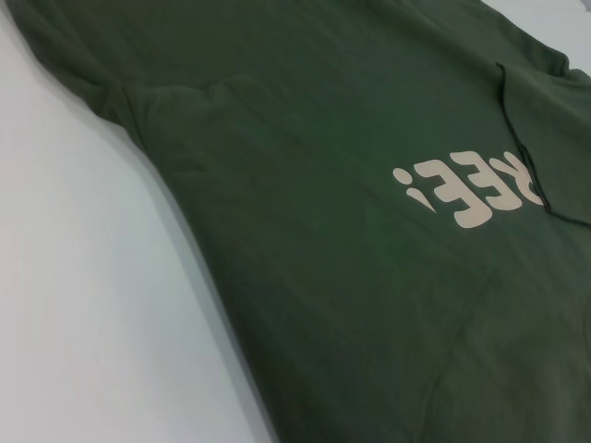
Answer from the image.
- What's the distance from my viewpoint to the spot at pixel (326, 113)?
- Approx. 0.352 meters.
- What's the distance from my viewpoint to the spot at pixel (121, 174)?
- Approx. 0.259 meters.
- What's the distance from my viewpoint to the spot at pixel (357, 126)?
- Approx. 0.358 meters.
- What's the distance from my viewpoint to the spot at pixel (467, 312)?
- Approx. 0.289 meters.
- What's the distance from my viewpoint to the spot at pixel (262, 379)?
- Approx. 0.221 meters.
- What's the distance from my viewpoint to the spot at pixel (347, 252)?
- Approx. 0.280 meters.
